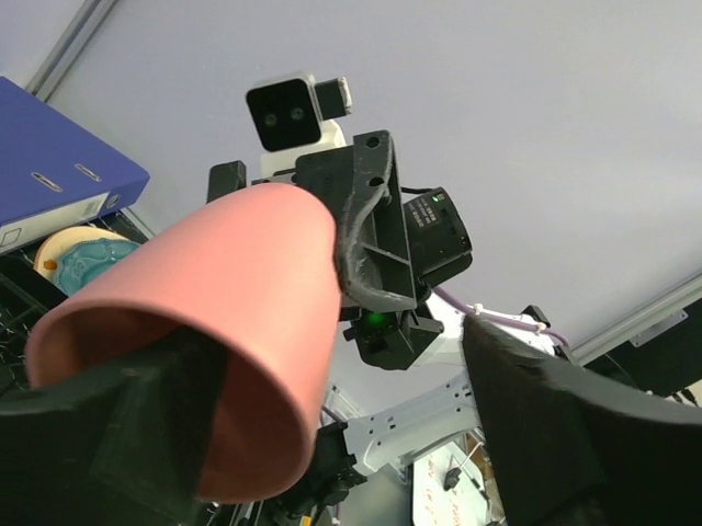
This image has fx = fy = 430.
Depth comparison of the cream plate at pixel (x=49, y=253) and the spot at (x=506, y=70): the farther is the spot at (x=506, y=70).
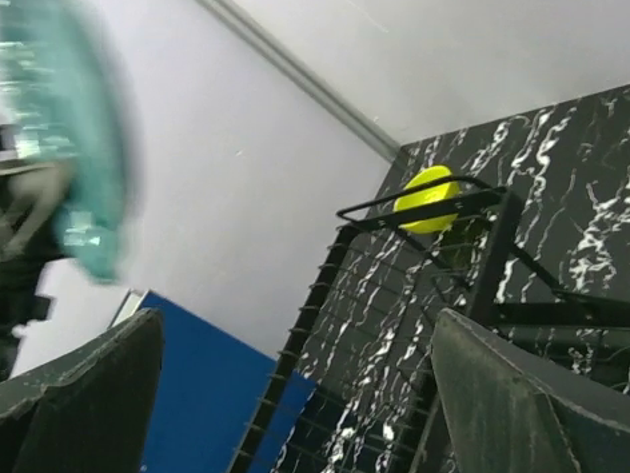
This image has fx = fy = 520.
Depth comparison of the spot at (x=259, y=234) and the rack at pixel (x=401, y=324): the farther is the spot at (x=259, y=234).
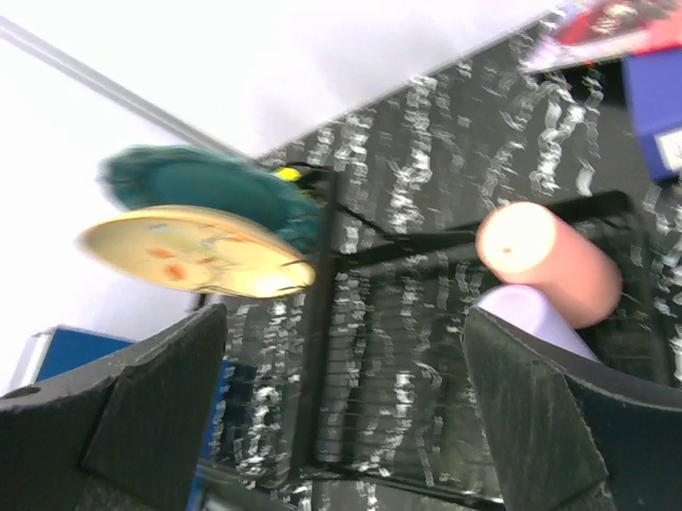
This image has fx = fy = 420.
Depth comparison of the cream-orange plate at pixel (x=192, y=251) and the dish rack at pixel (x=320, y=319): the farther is the cream-orange plate.
